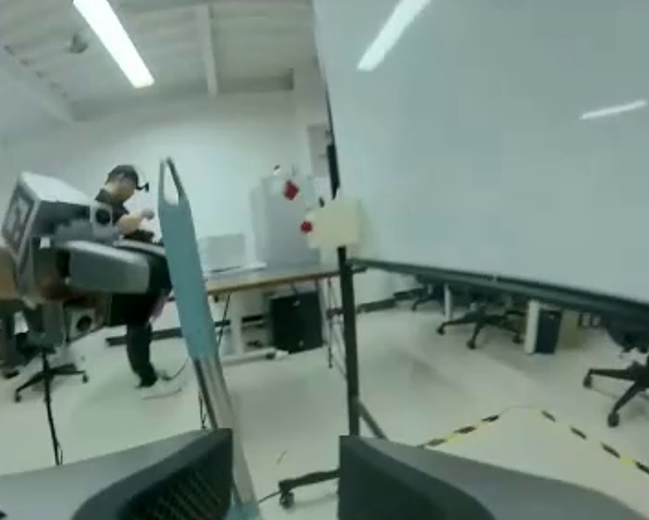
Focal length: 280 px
What's the range from the camera to the point at (57,412)?
Answer: 4.0 feet
What's the distance from my viewpoint to the point at (193,414)?
Answer: 4.3 feet
what is distance of the point at (282,443) to the camera
Answer: 3.6 feet
Could you work out the distance between the point at (57,412) and the point at (125,103)?
Answer: 10.7 feet
Who is nearer to the camera, the point at (125,103) or the point at (57,269)?
Answer: the point at (57,269)
Say the depth of the point at (535,412).
Answer: 3.6 feet
I want to know how far the point at (287,203) is from the camera.
Answer: 8.4 feet
